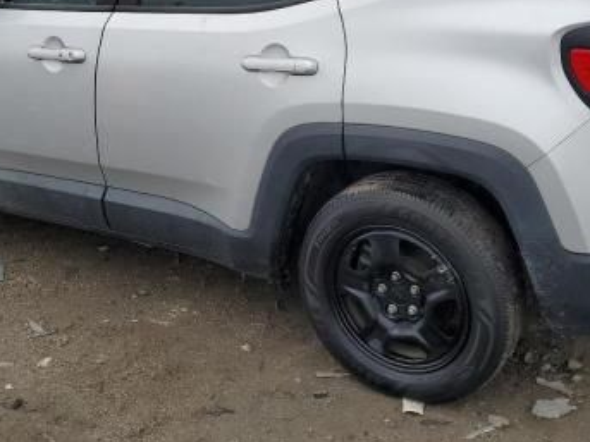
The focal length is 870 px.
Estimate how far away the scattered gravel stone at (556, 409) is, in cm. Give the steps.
Endpoints: (531, 410), (575, 406)
True span ~ 13.8 cm
Span in pixels = sqrt((575 - 531)**2 + (410 - 406)**2) = 44 px
Depth = focal length * true span / span in pixels = 870 * 13.8 / 44 = 272.9 cm
